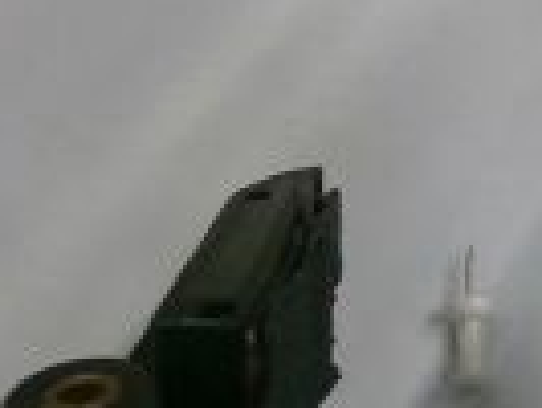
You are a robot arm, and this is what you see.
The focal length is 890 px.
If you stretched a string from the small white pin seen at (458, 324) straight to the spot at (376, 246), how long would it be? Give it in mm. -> 19 mm.
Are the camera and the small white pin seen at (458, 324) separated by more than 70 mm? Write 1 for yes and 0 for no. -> 1
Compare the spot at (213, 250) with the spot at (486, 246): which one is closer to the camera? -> The spot at (213, 250).
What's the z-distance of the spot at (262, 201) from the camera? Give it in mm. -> 97 mm.
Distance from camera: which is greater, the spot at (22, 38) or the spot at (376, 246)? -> The spot at (22, 38).
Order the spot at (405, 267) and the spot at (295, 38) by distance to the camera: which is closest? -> The spot at (405, 267).
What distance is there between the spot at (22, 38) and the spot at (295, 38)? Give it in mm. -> 49 mm.
